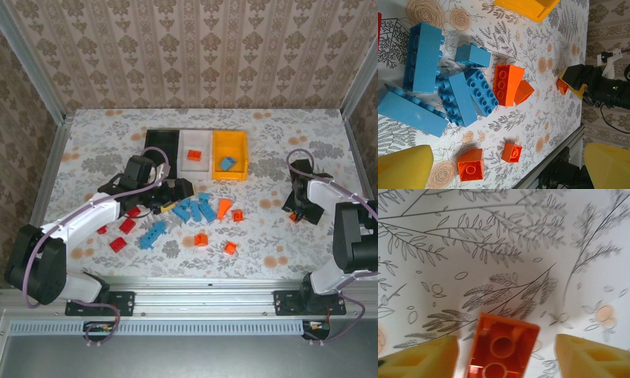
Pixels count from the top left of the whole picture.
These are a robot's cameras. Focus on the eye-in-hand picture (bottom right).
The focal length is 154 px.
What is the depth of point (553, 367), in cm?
11.3
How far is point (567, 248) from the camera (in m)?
0.096
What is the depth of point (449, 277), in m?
0.091
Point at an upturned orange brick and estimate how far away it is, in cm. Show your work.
Position in the image: (504, 347)
Edges: (472, 344), (529, 357)
Size in the image = √((529 - 472)² + (357 - 344)²) = 58 px
Actual size ≈ 3.7 cm
Depth = focal length · actual size / size in the image = 154 · 3.7 / 58 = 9.8 cm
